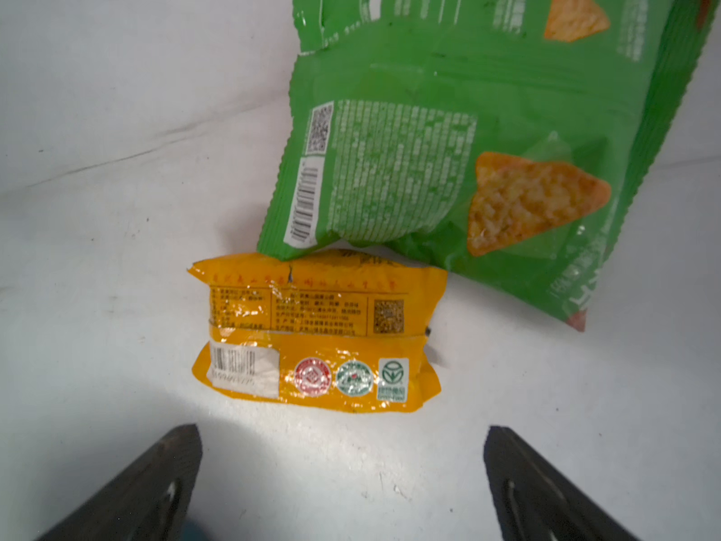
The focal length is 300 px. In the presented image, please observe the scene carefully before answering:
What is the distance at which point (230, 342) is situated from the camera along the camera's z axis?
0.12 m

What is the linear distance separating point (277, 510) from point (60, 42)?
25.3 cm

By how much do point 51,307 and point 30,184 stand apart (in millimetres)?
64

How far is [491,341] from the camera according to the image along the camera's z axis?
13.7cm

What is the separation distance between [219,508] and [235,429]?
4.4 centimetres

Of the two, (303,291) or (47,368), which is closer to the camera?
(303,291)

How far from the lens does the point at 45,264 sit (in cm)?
15.9

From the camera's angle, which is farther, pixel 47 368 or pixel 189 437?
pixel 47 368

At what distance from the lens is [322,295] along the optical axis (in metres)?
0.12

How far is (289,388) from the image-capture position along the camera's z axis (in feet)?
0.40

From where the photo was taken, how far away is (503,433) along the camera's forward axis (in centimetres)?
9.6

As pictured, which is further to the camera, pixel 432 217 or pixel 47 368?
pixel 47 368

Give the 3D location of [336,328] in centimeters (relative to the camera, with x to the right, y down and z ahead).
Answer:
(-1.0, 2.1, 11.8)

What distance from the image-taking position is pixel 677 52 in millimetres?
104

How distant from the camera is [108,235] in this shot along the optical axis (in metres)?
0.15

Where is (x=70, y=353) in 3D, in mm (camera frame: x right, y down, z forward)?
(-163, 43, 162)
